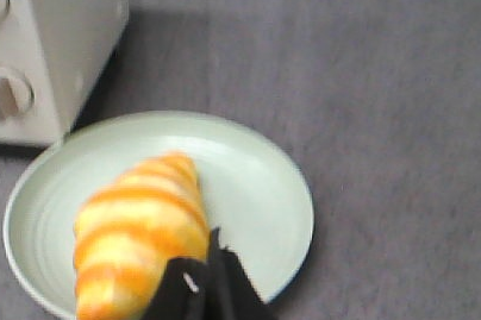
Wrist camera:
### Which way to the bread from the tool tip, left or right? Reply in plain English.
To grasp the bread, the jaws have to slide left.

### Which way to the pale green plate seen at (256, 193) from the tool tip, left or right? Reply in plain English.
To grasp the pale green plate, the jaws have to slide right.

### how much further forward from the gripper tips to the pale green plate
Roughly is fine. Reply in plain English.
Along the tool axis, the pale green plate sits beyond the tool tip by 28 centimeters.

### How much more forward travel do the fingers need to be level with the bread? Roughly is fine. Reply in plain English.
Depth-wise, along the approach, the bread lies in front of the fingers by 20 centimeters.

